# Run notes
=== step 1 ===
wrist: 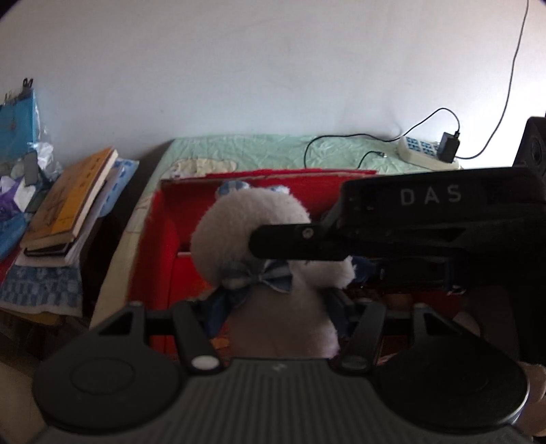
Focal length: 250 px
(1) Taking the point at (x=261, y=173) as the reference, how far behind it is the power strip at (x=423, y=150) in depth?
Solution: Looks like 29.2 cm.
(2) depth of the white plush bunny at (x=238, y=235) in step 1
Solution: It's 12.9 cm away.
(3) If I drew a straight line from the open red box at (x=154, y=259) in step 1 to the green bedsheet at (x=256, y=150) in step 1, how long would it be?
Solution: Estimated: 39.5 cm.
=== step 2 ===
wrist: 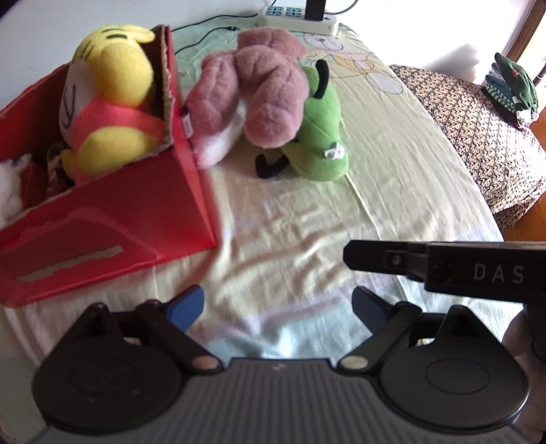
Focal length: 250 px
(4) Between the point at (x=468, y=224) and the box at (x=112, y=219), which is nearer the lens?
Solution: Should be the box at (x=112, y=219).
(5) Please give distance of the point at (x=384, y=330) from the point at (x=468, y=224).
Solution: Just about 27.3 cm.
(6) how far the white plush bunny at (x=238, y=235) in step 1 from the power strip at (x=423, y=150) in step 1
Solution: Straight line: 60.3 cm.
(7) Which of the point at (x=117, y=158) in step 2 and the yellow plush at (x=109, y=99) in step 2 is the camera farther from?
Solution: The farther one is the yellow plush at (x=109, y=99) in step 2.
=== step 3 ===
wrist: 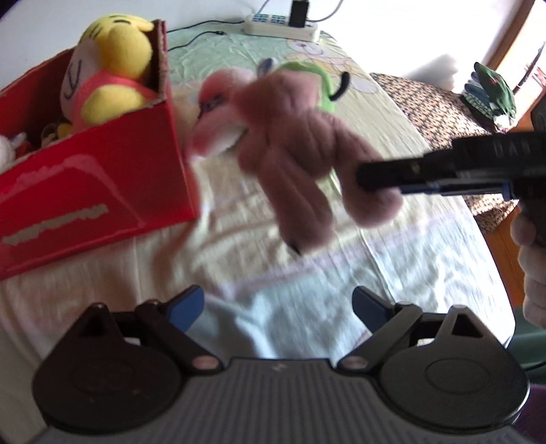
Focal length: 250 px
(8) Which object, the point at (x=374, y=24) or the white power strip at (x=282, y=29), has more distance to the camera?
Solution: Farther: the point at (x=374, y=24)
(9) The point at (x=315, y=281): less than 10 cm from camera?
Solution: no
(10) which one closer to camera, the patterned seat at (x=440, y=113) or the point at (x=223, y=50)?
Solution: The point at (x=223, y=50) sits closer.
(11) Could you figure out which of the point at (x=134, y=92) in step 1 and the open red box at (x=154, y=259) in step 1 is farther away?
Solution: I'd go with the point at (x=134, y=92) in step 1.
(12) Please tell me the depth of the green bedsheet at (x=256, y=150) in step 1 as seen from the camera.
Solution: I'd say 54.5 cm.
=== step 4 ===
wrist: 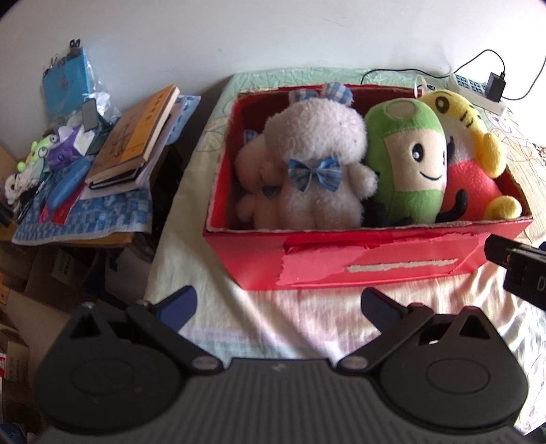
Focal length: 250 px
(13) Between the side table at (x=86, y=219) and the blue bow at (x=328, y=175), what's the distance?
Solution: Around 48.1 cm.
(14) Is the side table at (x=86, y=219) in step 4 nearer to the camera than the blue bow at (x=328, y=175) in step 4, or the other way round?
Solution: Pretty sure it's the blue bow.
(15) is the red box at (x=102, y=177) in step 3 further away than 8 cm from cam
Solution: yes
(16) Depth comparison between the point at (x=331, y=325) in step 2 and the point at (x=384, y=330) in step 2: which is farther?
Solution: The point at (x=331, y=325) in step 2, I'd say.
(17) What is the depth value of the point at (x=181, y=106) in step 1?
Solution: Estimated at 52.7 cm.
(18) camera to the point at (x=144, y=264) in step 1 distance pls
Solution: The point at (x=144, y=264) in step 1 sits about 18.6 cm away.
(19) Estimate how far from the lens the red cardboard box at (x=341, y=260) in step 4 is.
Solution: The camera is 20.2 cm from the red cardboard box at (x=341, y=260) in step 4.
